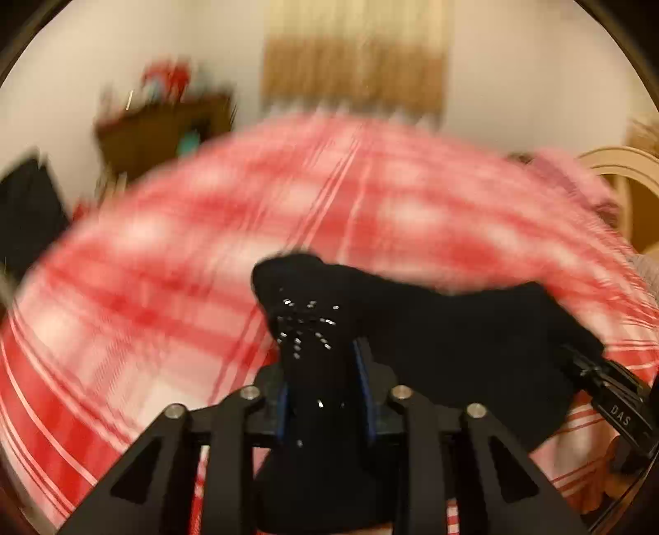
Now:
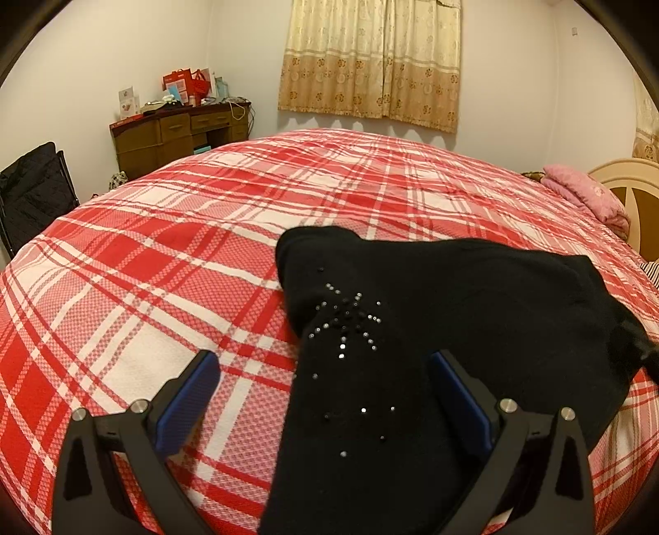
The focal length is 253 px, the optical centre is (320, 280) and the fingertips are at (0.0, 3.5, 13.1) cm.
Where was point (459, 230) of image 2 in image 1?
[431, 244]
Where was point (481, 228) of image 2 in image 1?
[455, 238]
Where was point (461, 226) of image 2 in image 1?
[434, 239]
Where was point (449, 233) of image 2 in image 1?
[420, 250]
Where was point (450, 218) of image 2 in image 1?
[424, 229]
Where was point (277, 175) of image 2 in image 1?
[258, 192]
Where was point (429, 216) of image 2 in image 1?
[403, 228]
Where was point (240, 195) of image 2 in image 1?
[222, 218]
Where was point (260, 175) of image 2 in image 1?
[241, 193]
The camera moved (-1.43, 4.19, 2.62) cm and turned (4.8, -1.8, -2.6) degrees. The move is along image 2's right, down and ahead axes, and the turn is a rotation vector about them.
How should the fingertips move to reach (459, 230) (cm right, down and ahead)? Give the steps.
Same point in image 1: (431, 244)
Lens distortion: too large to triangulate
Estimated depth ≈ 24.3 cm
Right of the camera ≈ 15.2 cm
Down from the camera ≈ -5.4 cm
Offset = (right, down, depth) - fingertips = (15.2, -5.4, 24.3) - (0.0, 3.5, 13.1) = (15.2, -8.9, 11.2) cm
Between the fingers? no
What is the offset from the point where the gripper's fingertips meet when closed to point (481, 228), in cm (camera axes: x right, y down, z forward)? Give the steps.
Same point in image 1: (455, 238)
Lens distortion: too large to triangulate
Estimated depth ≈ 25.7 cm
Right of the camera ≈ 19.6 cm
Down from the camera ≈ -6.3 cm
Offset = (right, down, depth) - fingertips = (19.6, -6.3, 25.7) - (0.0, 3.5, 13.1) = (19.6, -9.8, 12.6) cm
Between the fingers? no
